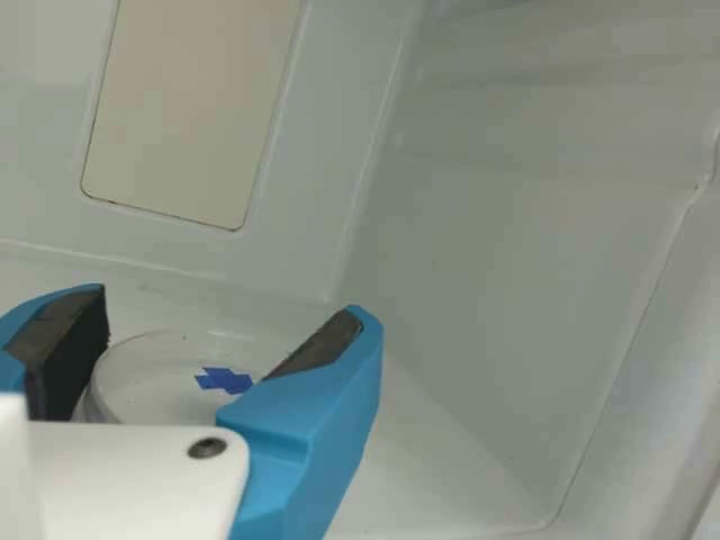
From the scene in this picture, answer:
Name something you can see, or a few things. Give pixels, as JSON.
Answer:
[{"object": "clear round petri dish", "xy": [159, 378]}]

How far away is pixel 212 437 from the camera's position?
0.069m
